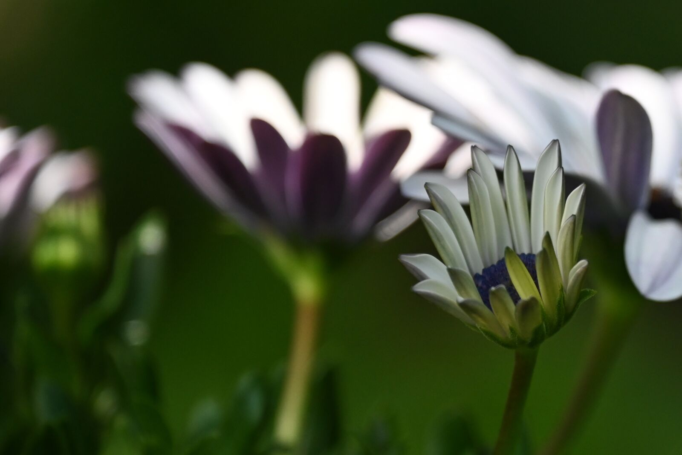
How wide must the gripper open to fit around the white petal cluster at <505, 243>? Round it. Say it as you would aloud. -> Two centimetres.
Can u tell how long the blurred purple flower at <293, 149> is
Round it. Say it as you would aloud. -> Five centimetres.
